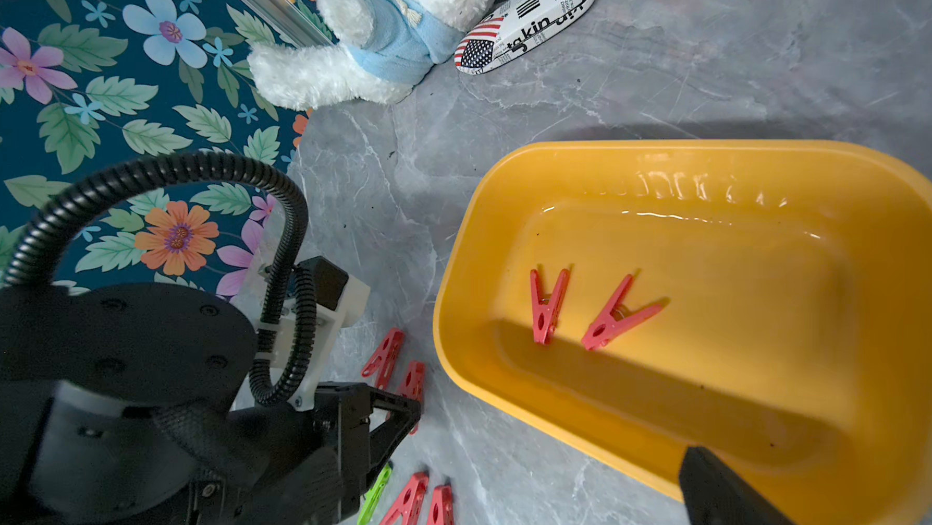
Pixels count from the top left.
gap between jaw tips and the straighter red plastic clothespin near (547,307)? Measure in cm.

17.4 centimetres

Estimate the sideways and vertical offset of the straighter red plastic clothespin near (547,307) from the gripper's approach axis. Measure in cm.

right: 3.5 centimetres; down: 5.5 centimetres

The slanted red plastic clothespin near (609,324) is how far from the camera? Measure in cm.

23.9 centimetres

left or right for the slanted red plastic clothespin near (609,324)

right

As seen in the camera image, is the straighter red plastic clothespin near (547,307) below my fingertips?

no

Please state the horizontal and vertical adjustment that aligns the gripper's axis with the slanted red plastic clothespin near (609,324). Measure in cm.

right: 7.3 centimetres; down: 5.1 centimetres

